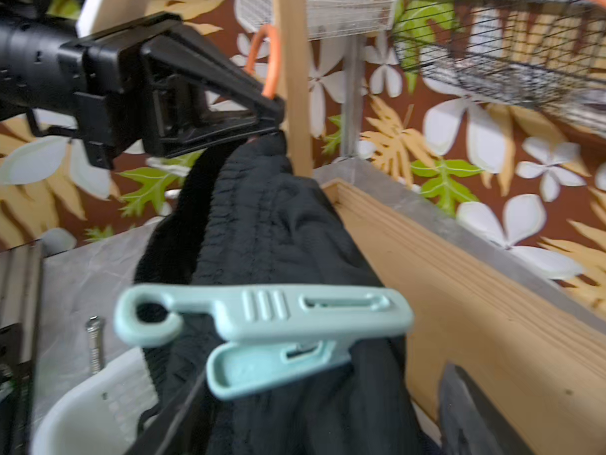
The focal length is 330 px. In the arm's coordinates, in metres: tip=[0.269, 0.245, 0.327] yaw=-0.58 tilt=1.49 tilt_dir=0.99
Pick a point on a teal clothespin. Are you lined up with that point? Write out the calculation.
Teal clothespin: at (291, 330)
Where the gripper would land if lowered straight down: below the picture
Error right in the picture ≈ -0.012 m
Error up in the picture ≈ 0.005 m
Picture right, in the arm's axes = (cos(yaw), sin(yaw)) = (cos(-0.58), sin(-0.58)) = (0.836, -0.548)
Picture up, in the arm's axes = (-sin(yaw), cos(yaw)) = (0.548, 0.836)
Move = error right · picture right + error up · picture up = -0.012 · (0.836, -0.548) + 0.005 · (0.548, 0.836) = (-0.007, 0.011) m
Target = tip + move = (0.269, 0.245) + (-0.007, 0.011) = (0.262, 0.256) m
Distance to move = √((-0.007)² + 0.011²) = 0.013 m
Lined up (within 0.02 m)? 0.013 < 0.02, so yes
